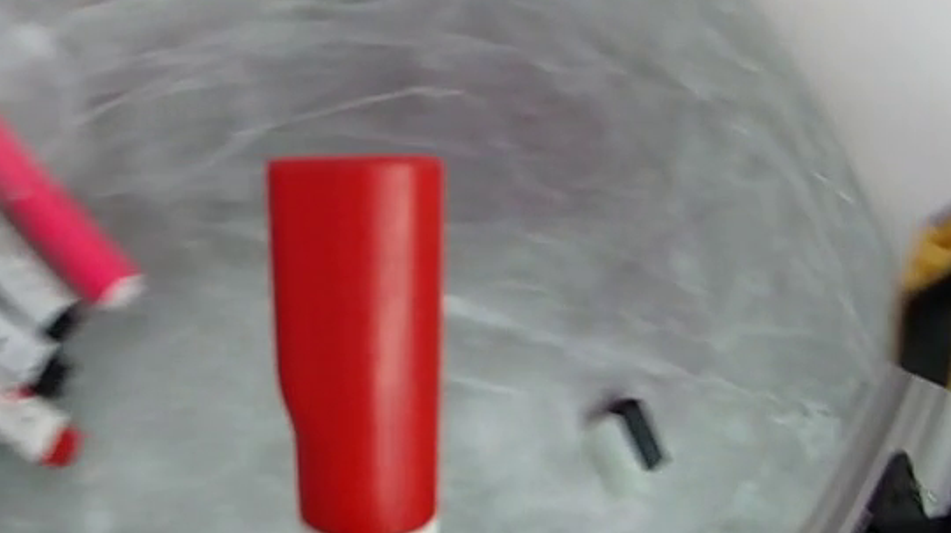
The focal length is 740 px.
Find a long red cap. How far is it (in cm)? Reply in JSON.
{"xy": [353, 220], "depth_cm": 6.6}
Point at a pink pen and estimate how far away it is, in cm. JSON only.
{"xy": [108, 280], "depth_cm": 22.2}
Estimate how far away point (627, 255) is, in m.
0.344
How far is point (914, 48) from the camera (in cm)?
46.7
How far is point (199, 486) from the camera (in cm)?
23.0
